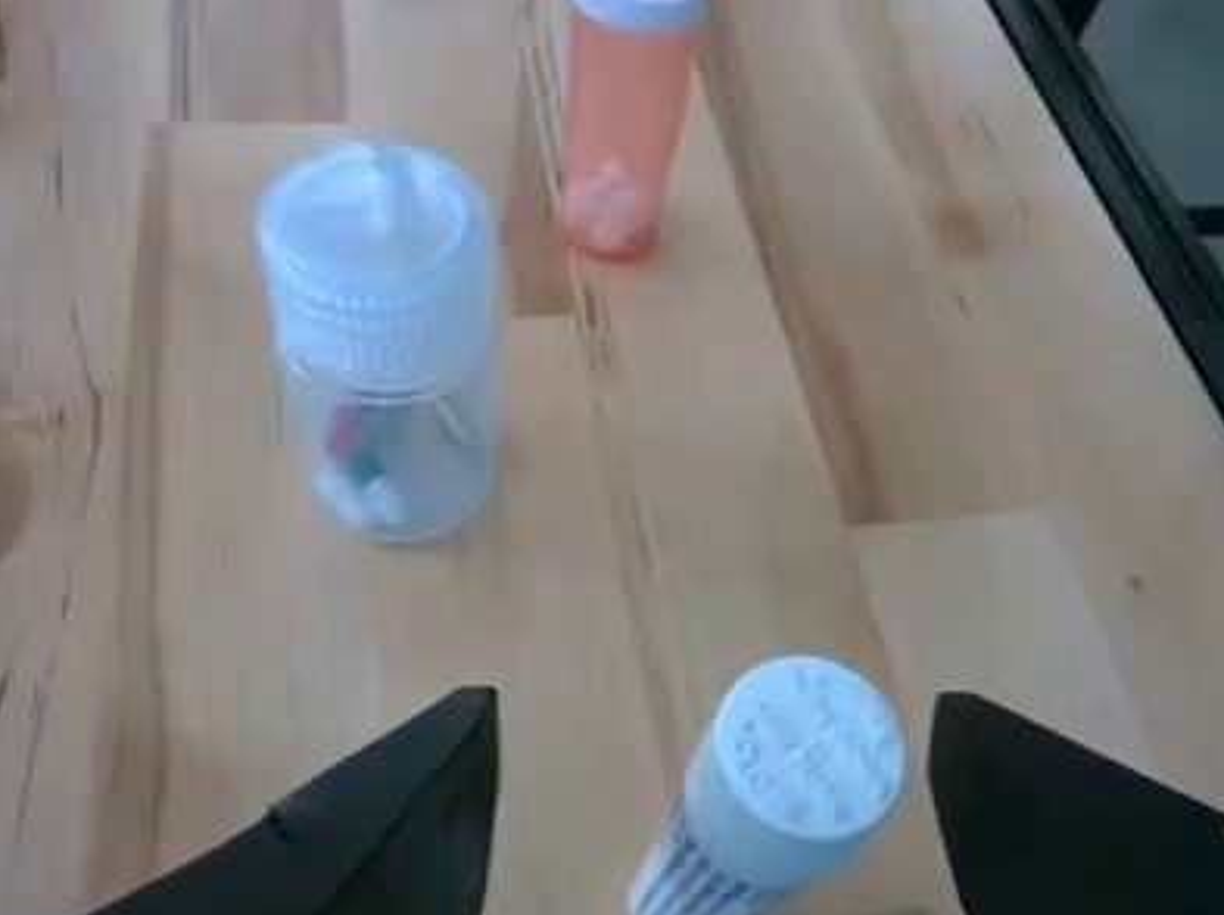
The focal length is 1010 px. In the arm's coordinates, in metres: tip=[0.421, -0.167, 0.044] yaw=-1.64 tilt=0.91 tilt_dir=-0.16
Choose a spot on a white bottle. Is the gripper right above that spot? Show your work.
White bottle: at (767, 813)
Where the gripper would land: (735, 741)
Error right in the image ≈ -0.001 m
Error up in the image ≈ -0.013 m
Image right, in the arm's axes = (cos(yaw), sin(yaw)) = (cos(-1.64), sin(-1.64)) = (-0.069, -0.998)
Image up, in the arm's axes = (-sin(yaw), cos(yaw)) = (0.998, -0.069)
Move = error right * image right + error up * image up = -0.001 * (-0.069, -0.998) + (-0.013) * (0.998, -0.069) = (-0.013, 0.002) m
New position = tip + move = (0.421, -0.167) + (-0.013, 0.002) = (0.408, -0.165) m
Distance to move = sqrt((-0.013)^2 + 0.002^2) = 0.013 m
Lined up (within 0.02 m)? 0.013 < 0.02, so yes
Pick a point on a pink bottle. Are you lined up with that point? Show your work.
Pink bottle: at (621, 122)
Where the gripper would land: (735, 741)
Error right in the image ≈ -0.013 m
Error up in the image ≈ 0.132 m
Image right, in the arm's axes = (cos(yaw), sin(yaw)) = (cos(-1.64), sin(-1.64)) = (-0.069, -0.998)
Image up, in the arm's axes = (-sin(yaw), cos(yaw)) = (0.998, -0.069)
Move = error right * image right + error up * image up = -0.013 * (-0.069, -0.998) + 0.132 * (0.998, -0.069) = (0.133, 0.004) m
New position = tip + move = (0.421, -0.167) + (0.133, 0.004) = (0.554, -0.163) m
Distance to move = sqrt(0.133^2 + 0.004^2) = 0.133 m
Lined up (within 0.02 m)? 0.133 >= 0.02, so no
